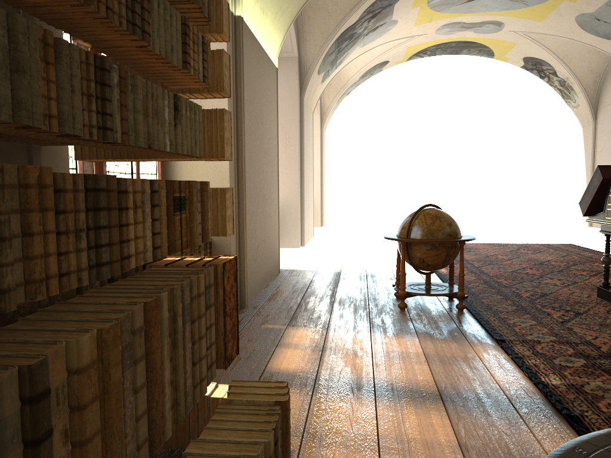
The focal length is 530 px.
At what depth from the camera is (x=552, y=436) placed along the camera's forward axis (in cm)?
355

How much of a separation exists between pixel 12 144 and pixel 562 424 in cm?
384

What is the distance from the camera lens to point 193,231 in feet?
7.63

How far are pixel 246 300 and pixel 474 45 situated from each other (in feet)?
60.4

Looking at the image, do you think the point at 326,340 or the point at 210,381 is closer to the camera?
the point at 210,381

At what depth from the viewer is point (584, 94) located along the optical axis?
2113cm

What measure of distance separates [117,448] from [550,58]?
75.0ft

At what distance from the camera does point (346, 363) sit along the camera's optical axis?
16.6 feet

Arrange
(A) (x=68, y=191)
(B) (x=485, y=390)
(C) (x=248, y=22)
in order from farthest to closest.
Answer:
(C) (x=248, y=22)
(B) (x=485, y=390)
(A) (x=68, y=191)

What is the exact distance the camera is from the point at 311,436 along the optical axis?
141 inches

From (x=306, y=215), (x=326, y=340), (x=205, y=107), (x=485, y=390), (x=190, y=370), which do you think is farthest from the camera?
(x=306, y=215)

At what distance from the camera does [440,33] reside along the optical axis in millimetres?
19823

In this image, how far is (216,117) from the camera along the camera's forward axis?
279 cm

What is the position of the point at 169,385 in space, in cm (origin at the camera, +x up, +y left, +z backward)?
(-57, 53, -208)

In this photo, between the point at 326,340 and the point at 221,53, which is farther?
the point at 326,340

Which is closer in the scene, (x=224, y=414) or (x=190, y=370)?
(x=190, y=370)

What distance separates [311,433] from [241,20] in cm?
561

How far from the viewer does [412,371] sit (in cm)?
484

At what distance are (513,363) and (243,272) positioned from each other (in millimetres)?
3783

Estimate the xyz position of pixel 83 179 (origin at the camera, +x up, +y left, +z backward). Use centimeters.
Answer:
(16, 60, -142)

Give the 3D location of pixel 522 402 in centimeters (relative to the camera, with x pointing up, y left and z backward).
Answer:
(-127, -170, -412)

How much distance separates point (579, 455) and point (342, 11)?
45.5 feet

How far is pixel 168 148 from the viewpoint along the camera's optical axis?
2.22 m
